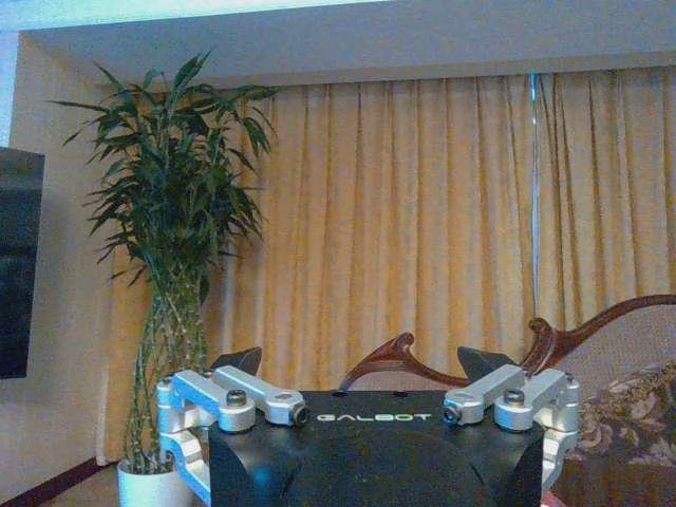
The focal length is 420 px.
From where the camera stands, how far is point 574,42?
199.9 centimetres

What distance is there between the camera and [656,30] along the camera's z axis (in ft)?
6.234

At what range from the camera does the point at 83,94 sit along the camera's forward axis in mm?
2345

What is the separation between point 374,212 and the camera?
2423mm

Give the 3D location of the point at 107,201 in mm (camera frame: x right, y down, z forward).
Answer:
(-962, -238, 1706)

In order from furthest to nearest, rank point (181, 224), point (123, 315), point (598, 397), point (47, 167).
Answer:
point (123, 315)
point (47, 167)
point (181, 224)
point (598, 397)

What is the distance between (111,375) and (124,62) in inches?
71.19

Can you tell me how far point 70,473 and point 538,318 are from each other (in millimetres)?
2538

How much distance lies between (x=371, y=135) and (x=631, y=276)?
163.0 centimetres

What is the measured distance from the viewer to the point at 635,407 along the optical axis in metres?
1.419

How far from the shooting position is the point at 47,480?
2130 millimetres

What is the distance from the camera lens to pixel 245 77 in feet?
7.893

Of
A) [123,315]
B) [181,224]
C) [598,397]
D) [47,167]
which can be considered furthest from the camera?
[123,315]

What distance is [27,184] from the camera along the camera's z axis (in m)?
1.753

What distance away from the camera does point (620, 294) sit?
2213mm

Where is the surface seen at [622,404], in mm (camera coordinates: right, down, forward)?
(984, 507, 1438)

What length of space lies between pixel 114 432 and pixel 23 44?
7.020ft

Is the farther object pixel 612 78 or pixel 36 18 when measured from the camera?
pixel 612 78

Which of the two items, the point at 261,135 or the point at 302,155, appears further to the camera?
the point at 302,155

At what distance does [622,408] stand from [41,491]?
264.3cm

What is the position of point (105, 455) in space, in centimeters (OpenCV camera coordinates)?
(-140.4, 117.7, 246.1)

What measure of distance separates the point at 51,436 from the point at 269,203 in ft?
5.600

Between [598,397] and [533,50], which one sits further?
[533,50]
